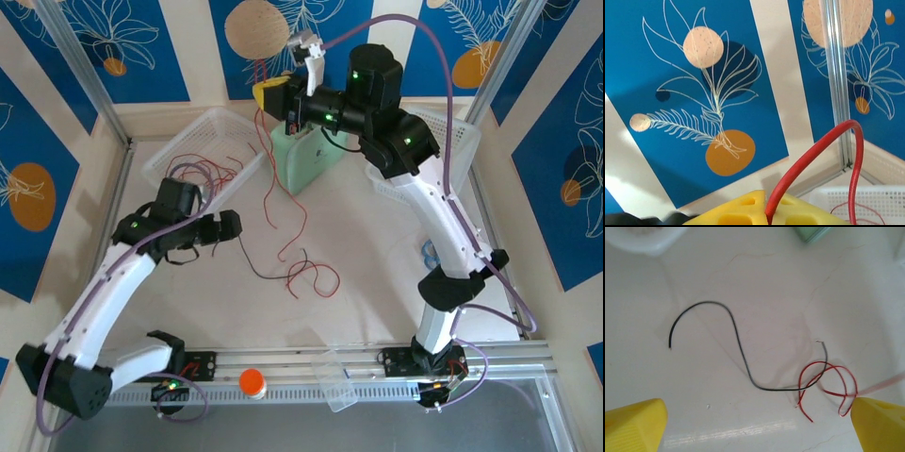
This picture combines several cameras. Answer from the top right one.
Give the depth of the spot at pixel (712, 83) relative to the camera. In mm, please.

roughly 630 millimeters

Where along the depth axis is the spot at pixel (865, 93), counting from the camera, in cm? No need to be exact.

roughly 68 centimeters

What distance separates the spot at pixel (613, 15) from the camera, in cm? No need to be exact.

roughly 51 centimeters

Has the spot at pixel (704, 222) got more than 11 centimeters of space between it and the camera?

nope

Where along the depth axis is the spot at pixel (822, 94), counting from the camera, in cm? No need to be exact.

roughly 77 centimeters

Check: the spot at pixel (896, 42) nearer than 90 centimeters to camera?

yep

